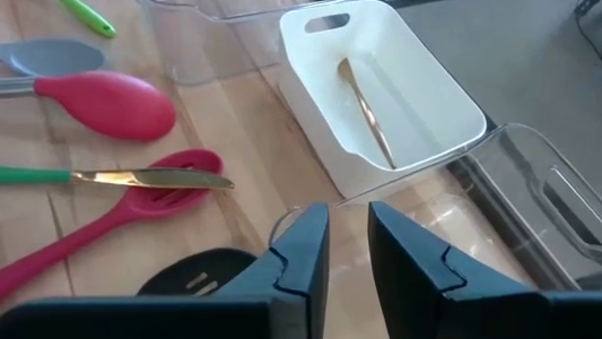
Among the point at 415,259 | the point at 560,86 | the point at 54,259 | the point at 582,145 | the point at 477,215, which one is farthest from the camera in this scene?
the point at 560,86

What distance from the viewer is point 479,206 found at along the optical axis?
0.375 m

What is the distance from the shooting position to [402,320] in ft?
0.262

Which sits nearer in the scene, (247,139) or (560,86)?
(247,139)

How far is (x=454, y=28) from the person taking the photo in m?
2.025

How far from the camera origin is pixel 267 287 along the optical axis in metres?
0.062

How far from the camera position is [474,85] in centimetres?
180.4

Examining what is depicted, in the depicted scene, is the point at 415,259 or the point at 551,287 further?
the point at 551,287

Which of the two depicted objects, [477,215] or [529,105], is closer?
[477,215]

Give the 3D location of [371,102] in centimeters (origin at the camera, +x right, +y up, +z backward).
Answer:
(8.1, 7.8, -42.1)

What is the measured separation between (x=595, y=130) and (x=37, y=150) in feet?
7.498

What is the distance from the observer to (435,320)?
6.3 centimetres

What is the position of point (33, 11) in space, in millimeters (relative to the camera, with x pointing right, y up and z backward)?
(-292, 172, -409)

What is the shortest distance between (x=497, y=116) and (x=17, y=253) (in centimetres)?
187.6

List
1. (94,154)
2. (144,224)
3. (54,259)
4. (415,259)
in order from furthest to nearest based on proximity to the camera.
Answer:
(94,154), (144,224), (54,259), (415,259)

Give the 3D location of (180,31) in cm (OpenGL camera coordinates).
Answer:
(-11.3, 13.0, -34.8)

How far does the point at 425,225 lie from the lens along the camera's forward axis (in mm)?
356

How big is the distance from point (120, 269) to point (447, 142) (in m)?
0.318

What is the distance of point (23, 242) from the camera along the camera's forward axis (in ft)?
0.951

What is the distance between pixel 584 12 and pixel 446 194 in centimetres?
286.6

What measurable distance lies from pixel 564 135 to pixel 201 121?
195.9 cm

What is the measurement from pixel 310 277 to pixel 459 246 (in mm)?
329

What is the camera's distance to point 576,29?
2.255 m
